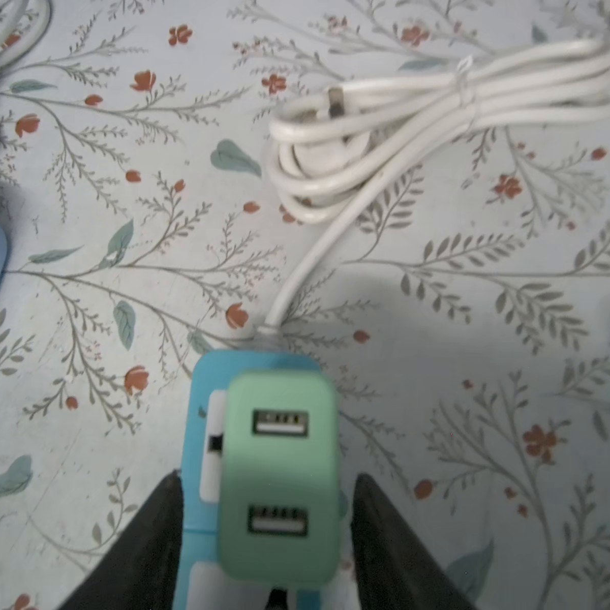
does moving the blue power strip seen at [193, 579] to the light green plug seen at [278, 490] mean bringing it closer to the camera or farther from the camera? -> closer
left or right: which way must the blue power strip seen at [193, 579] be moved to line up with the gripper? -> right
